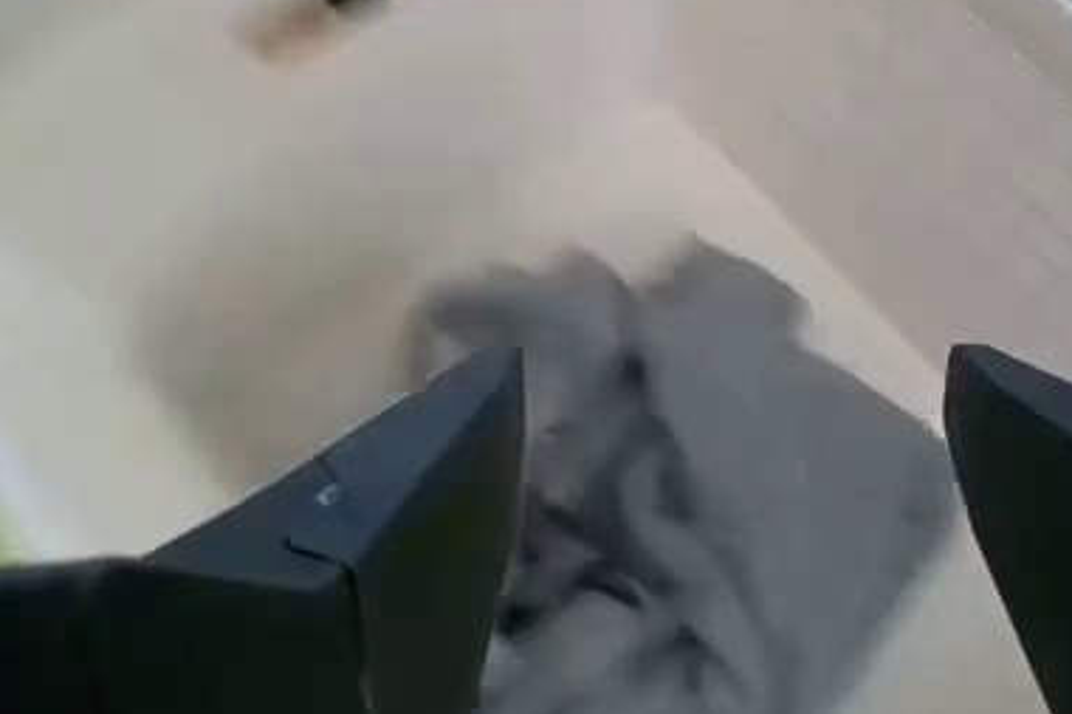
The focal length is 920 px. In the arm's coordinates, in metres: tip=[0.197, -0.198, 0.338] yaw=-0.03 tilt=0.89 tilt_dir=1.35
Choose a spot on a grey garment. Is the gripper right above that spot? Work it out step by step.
Grey garment: at (737, 481)
Where the gripper would land: (530, 618)
Error right in the picture ≈ 0.083 m
Error up in the picture ≈ 0.058 m
Picture right, in the arm's axes = (cos(yaw), sin(yaw)) = (cos(-0.03), sin(-0.03)) = (1.000, -0.030)
Picture up, in the arm's axes = (-sin(yaw), cos(yaw)) = (0.030, 1.000)
Move = error right · picture right + error up · picture up = 0.083 · (1.000, -0.030) + 0.058 · (0.030, 1.000) = (0.085, 0.056) m
Target = tip + move = (0.197, -0.198) + (0.085, 0.056) = (0.282, -0.142) m
Distance to move = √(0.085² + 0.056²) = 0.102 m
Lined up (within 0.02 m)? 0.102 ≥ 0.02, so no
